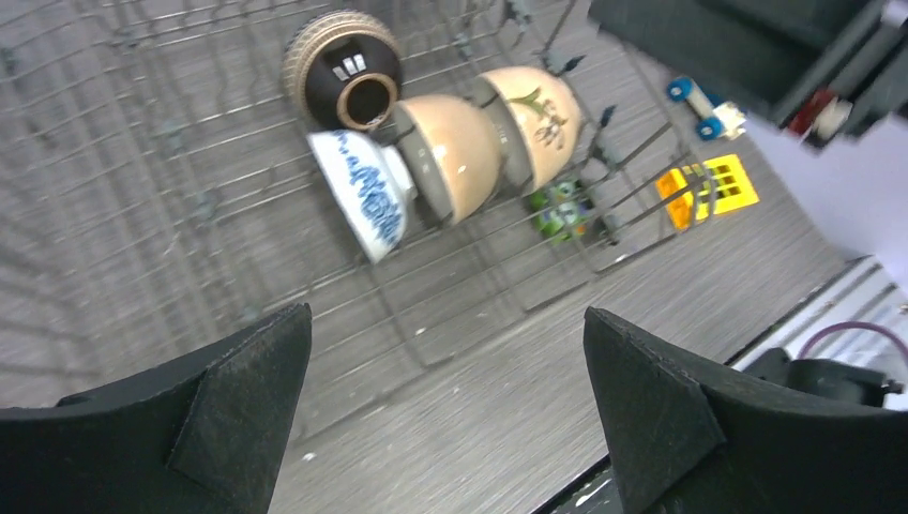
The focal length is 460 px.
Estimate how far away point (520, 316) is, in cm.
46.9
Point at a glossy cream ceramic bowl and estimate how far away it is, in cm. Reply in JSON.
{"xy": [525, 99], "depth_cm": 37.3}
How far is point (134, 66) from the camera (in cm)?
45.5
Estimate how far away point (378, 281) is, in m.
0.449
